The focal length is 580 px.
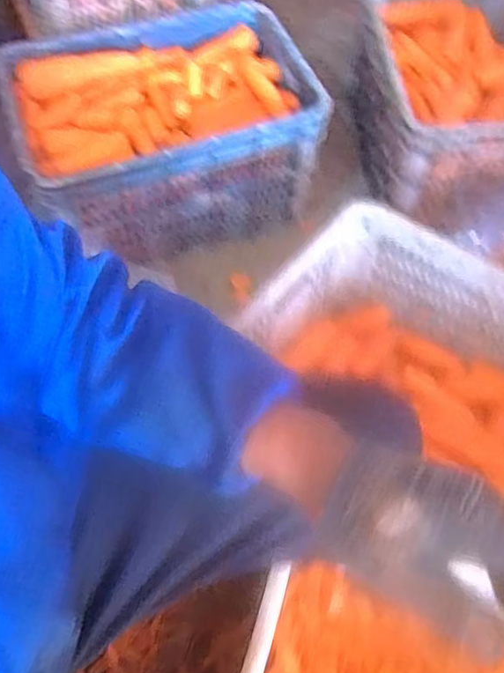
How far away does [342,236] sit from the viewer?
911 mm

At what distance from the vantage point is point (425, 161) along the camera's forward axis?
106.8 centimetres

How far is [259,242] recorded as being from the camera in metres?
1.22

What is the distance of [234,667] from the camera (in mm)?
779

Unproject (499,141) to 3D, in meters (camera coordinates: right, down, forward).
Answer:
(0.426, -0.333, 1.045)

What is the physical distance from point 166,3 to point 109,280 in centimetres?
97.1

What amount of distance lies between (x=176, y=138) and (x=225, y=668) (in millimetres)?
874

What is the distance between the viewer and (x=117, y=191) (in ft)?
3.25

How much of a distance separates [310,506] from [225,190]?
85.1 centimetres

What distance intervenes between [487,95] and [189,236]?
1.972ft

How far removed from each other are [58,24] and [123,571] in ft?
3.50

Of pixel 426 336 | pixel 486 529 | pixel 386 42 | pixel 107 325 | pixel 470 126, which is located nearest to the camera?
pixel 486 529

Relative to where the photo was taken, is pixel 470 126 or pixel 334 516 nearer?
pixel 334 516

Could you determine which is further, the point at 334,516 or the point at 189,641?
the point at 189,641

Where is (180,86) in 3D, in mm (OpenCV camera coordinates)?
(-135, -462, 1124)

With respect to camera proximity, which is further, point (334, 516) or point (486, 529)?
point (334, 516)

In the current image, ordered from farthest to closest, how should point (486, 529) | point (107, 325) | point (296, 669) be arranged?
point (296, 669), point (107, 325), point (486, 529)

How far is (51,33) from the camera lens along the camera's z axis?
1.16 m

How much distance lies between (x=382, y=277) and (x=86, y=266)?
635 millimetres

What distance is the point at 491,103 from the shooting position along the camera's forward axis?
109.3 centimetres

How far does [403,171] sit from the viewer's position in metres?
1.10

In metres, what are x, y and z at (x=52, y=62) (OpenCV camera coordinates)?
(-0.369, -0.500, 1.108)

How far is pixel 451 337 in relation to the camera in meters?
0.92
